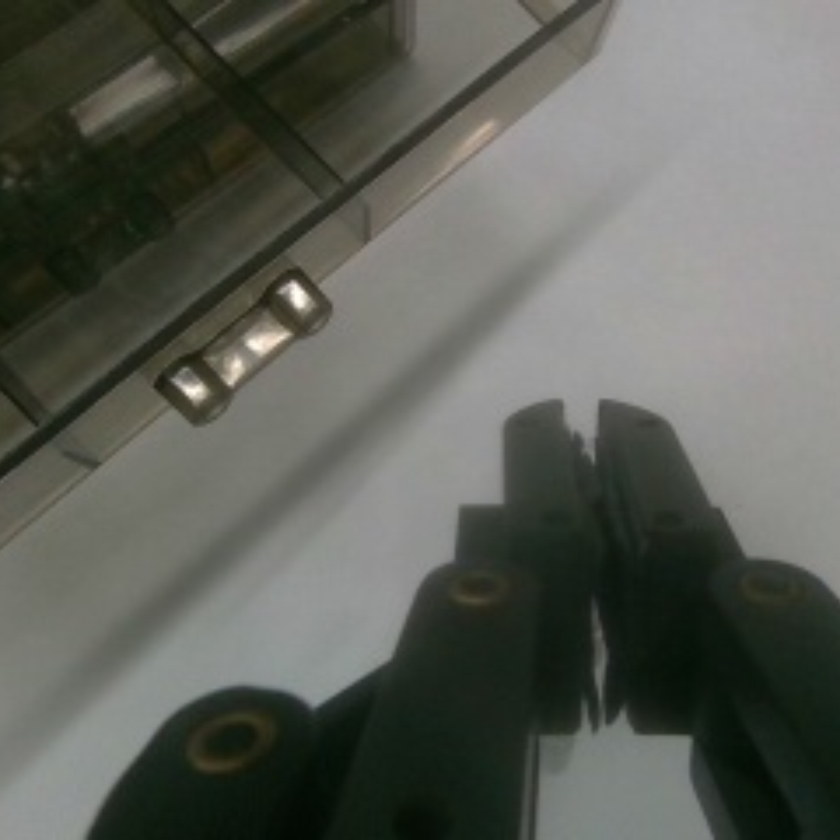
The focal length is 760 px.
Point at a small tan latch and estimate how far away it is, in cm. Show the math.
Pixel: (288, 316)
Edges: (176, 405), (314, 287)
Apparent size = √((314 - 176)² + (405 - 287)²) = 182 px
Real size ≈ 3.3 cm
Depth = focal length · real size / apparent size = 760 · 3.3 / 182 = 13.8 cm
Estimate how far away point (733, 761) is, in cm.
6.8
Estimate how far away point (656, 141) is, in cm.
26.5
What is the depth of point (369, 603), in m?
0.215
